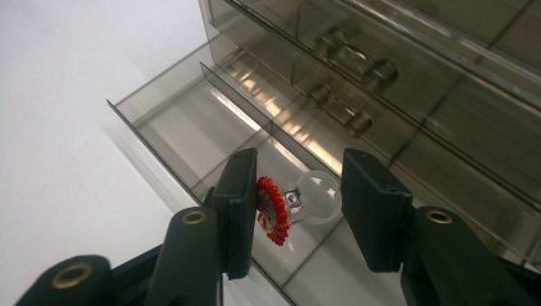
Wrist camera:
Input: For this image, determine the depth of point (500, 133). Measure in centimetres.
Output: About 9.4 cm
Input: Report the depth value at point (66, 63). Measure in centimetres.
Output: About 22.7 cm
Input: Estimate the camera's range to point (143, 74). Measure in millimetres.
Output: About 221 mm
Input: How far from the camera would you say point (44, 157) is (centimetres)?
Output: About 18.7 cm
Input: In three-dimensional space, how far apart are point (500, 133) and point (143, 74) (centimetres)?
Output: About 22.8 cm
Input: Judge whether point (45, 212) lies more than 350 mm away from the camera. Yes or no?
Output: No
